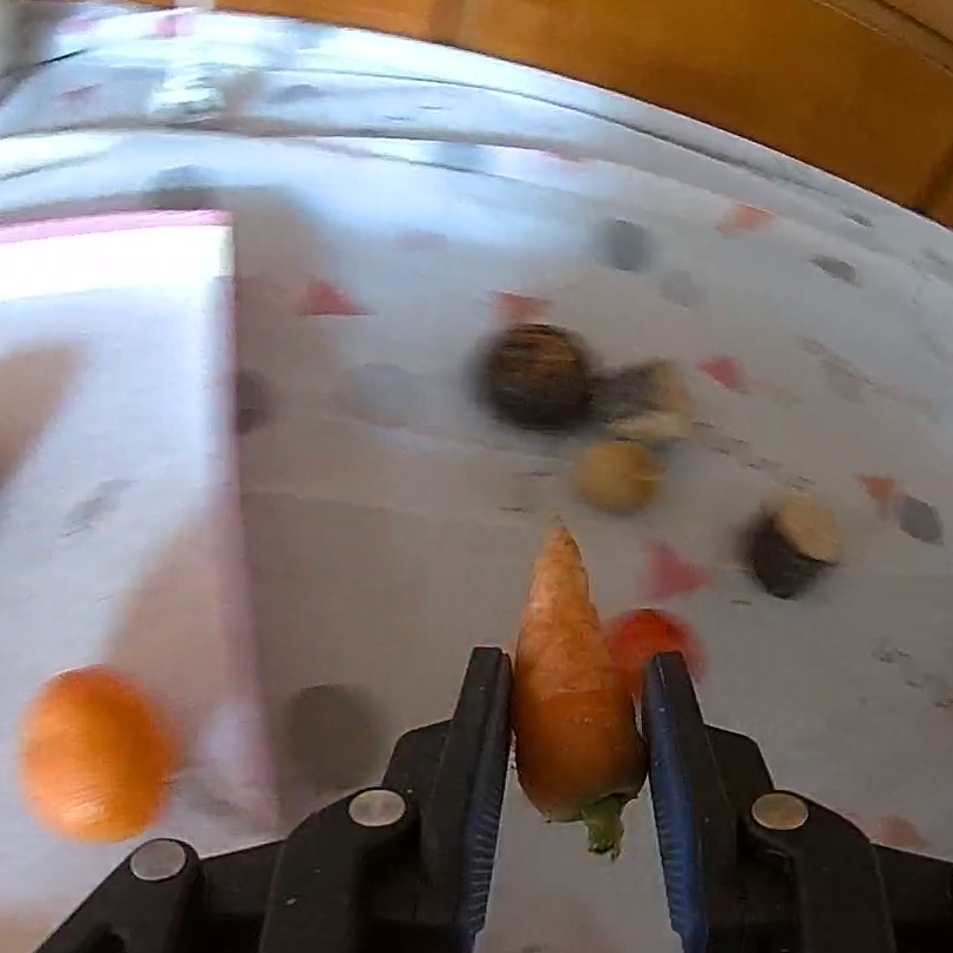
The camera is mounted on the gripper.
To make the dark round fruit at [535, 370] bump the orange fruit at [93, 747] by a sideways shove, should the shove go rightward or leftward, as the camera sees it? leftward
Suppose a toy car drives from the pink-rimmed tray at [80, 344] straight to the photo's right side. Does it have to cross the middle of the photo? yes
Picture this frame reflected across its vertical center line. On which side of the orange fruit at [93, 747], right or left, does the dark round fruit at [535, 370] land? left
